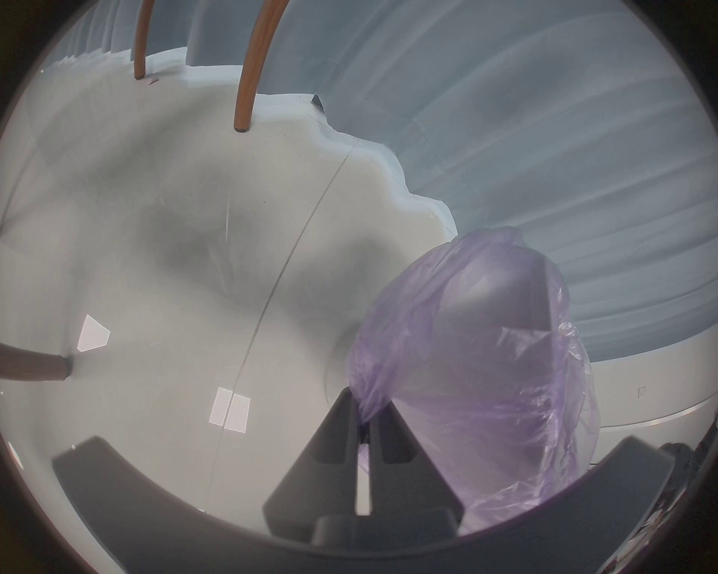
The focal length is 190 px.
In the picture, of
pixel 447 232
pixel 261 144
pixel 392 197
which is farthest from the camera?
pixel 447 232

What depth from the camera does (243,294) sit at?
0.208 meters

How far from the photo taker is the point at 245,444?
0.544ft

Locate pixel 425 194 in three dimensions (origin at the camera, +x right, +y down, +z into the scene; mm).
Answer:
(155, -217, 411)

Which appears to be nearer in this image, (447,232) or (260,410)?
(260,410)

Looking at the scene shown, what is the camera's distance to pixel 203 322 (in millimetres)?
175

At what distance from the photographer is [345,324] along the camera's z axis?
0.280 meters

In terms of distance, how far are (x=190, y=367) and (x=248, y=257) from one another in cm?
14.5

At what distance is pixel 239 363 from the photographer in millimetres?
189

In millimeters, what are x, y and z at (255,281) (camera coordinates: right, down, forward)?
(-127, -8, 220)

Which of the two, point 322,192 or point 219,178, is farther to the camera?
point 322,192

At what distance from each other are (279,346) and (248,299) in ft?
0.224

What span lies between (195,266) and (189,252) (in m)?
0.019

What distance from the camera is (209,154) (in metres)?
0.199

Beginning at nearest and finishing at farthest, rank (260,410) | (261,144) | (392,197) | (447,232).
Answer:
(260,410) < (261,144) < (392,197) < (447,232)

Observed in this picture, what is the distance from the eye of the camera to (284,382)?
21.3 cm

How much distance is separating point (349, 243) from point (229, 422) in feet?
0.981

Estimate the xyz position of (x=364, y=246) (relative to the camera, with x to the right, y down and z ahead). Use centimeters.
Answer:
(1.0, -7.3, 33.1)

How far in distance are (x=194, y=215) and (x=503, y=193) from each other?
55.9 centimetres

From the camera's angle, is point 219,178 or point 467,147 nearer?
point 219,178

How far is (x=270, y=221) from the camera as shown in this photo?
0.244m

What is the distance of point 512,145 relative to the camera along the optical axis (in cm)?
25.0

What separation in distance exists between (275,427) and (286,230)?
25.7 centimetres
